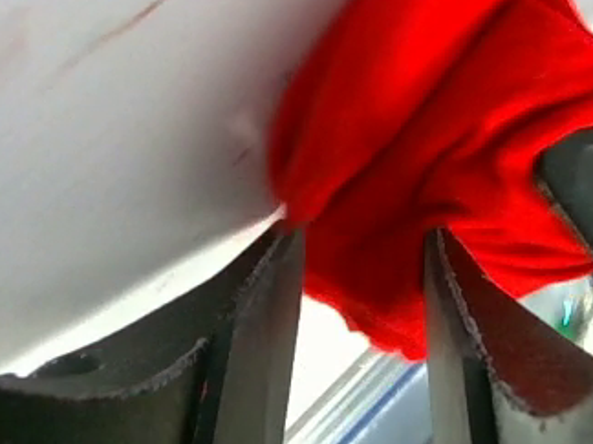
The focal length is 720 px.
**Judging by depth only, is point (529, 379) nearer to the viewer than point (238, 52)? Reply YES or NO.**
YES.

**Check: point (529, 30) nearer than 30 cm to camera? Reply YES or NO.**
YES.

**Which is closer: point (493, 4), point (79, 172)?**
Point (79, 172).

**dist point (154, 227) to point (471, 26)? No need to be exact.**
Roughly 7 cm.

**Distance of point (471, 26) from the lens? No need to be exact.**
Roughly 13 cm.

